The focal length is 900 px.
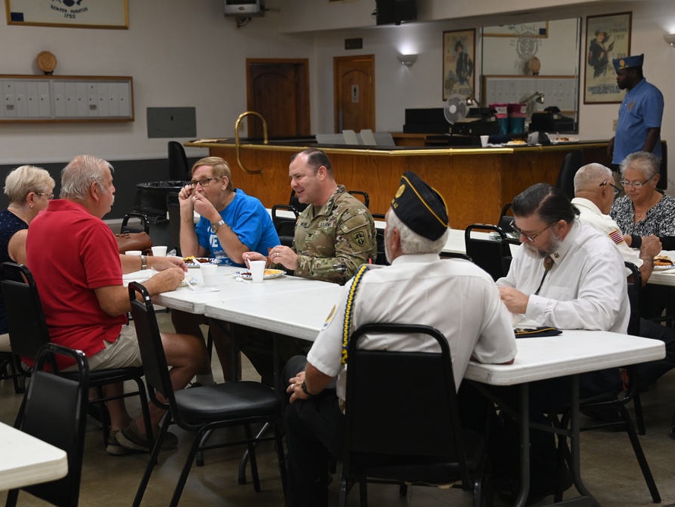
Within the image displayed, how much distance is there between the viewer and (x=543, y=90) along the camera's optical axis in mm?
10780

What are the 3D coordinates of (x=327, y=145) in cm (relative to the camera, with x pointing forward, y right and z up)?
(895, -10, 107)

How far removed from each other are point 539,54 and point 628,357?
874 centimetres

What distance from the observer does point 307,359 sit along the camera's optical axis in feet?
8.20

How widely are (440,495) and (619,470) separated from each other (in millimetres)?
761

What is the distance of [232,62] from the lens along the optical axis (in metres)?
13.3

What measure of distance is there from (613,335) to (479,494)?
0.75 meters

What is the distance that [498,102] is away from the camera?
11.3 m

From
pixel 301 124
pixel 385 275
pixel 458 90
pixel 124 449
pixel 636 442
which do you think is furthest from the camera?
pixel 301 124

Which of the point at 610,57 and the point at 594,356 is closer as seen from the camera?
the point at 594,356

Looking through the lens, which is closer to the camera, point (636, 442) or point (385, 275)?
point (385, 275)

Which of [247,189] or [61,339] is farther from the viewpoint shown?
[247,189]

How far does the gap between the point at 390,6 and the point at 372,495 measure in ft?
30.0

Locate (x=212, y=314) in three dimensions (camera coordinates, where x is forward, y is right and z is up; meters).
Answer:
(3.35, -0.47, -0.23)

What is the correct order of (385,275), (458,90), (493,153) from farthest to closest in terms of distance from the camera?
(458,90) > (493,153) > (385,275)

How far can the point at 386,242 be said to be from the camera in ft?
8.13

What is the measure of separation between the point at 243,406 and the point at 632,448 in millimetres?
1819

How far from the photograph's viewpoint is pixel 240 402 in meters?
3.01

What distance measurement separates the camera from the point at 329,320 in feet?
8.18

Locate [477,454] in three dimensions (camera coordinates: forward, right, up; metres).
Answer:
(2.53, 0.39, -0.56)

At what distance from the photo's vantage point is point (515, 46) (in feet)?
36.3

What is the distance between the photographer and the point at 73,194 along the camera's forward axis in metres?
3.59

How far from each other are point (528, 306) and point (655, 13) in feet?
24.8
